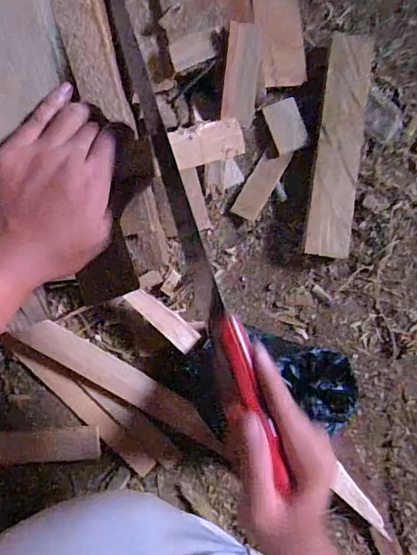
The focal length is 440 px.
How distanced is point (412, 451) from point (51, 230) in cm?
46.9

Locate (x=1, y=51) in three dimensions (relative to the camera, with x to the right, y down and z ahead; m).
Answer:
(-0.162, -0.178, 0.348)

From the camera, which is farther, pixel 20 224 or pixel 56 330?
pixel 56 330

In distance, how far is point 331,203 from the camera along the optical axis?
49.1 centimetres

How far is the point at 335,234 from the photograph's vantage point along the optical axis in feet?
1.627

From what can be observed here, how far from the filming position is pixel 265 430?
31.7 cm

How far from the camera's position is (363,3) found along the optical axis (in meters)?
0.519

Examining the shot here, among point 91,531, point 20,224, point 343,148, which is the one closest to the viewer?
point 91,531

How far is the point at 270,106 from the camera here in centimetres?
51.6

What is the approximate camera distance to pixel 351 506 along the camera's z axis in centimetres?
50.7

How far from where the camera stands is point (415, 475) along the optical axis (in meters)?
0.518

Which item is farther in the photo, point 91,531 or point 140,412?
point 140,412

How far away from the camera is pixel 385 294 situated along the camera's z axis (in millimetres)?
516

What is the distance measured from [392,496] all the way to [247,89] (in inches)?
19.37

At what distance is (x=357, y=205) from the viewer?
0.509 meters

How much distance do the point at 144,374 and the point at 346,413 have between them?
23.5cm

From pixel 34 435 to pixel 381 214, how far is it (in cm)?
48.7

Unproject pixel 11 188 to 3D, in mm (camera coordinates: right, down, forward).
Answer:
(-144, -65, 325)

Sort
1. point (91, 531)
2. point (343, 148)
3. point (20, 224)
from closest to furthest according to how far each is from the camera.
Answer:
point (91, 531)
point (20, 224)
point (343, 148)

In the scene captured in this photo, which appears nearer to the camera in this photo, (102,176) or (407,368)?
(102,176)

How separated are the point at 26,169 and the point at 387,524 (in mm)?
533

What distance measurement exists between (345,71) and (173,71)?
19.2 cm

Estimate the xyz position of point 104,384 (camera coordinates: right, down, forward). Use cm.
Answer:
(-12.2, 12.6, 52.2)
